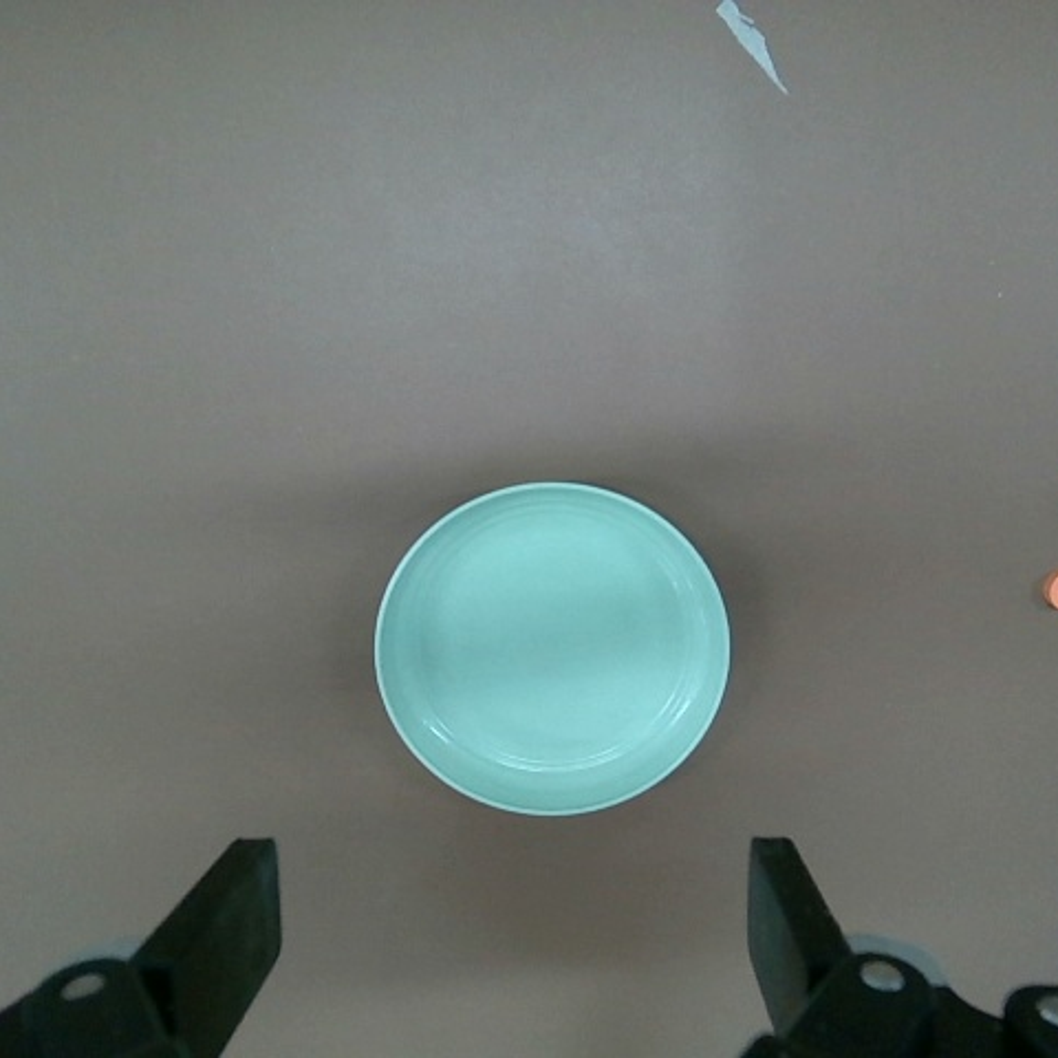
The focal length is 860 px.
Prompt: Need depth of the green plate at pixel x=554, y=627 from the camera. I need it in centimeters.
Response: It's 49.2 centimeters away.

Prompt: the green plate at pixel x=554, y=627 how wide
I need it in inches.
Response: I'd estimate 7.7 inches.

